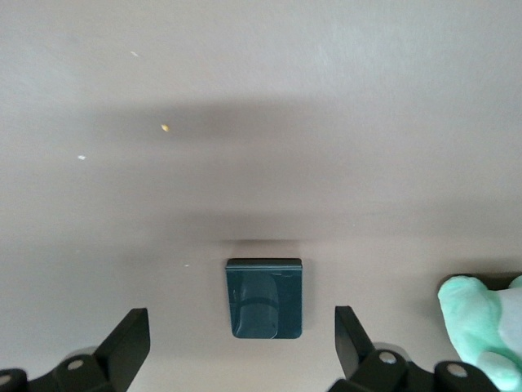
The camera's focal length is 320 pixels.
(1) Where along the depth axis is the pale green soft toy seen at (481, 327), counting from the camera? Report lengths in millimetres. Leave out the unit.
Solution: 235
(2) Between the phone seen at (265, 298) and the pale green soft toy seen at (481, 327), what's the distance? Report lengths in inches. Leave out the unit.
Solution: 6.8
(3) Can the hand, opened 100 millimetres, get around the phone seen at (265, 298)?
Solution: yes
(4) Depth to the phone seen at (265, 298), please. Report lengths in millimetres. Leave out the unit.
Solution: 291
